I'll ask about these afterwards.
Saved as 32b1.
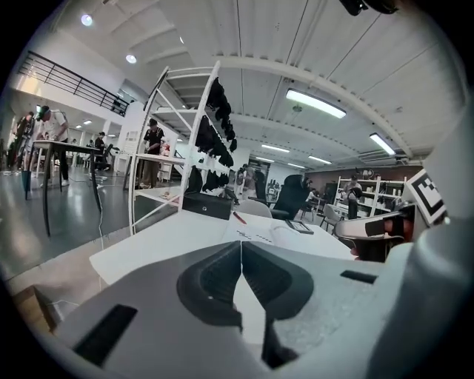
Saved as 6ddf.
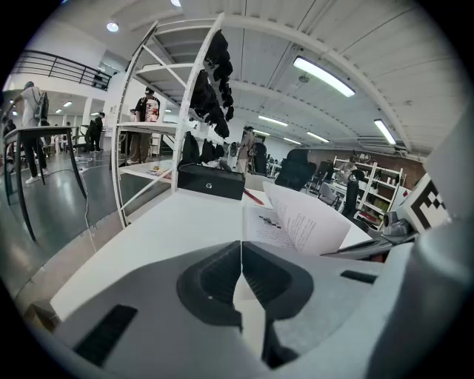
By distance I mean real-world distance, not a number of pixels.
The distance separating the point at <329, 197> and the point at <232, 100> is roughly 2564 millimeters.
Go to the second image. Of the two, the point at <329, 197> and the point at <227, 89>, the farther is the point at <329, 197>.
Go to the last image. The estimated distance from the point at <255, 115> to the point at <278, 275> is 5272 millimeters.
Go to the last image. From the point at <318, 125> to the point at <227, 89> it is 4027 millimeters.
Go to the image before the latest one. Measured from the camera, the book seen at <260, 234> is 385 millimeters away.
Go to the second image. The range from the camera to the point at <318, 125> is 3374 millimeters.
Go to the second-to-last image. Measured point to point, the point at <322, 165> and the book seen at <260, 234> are 5841 millimeters apart.
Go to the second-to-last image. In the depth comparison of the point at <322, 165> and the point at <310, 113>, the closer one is the point at <310, 113>.
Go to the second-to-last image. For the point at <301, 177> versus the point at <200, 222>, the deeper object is the point at <301, 177>.
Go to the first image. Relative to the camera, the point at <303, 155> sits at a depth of 4481 millimeters.
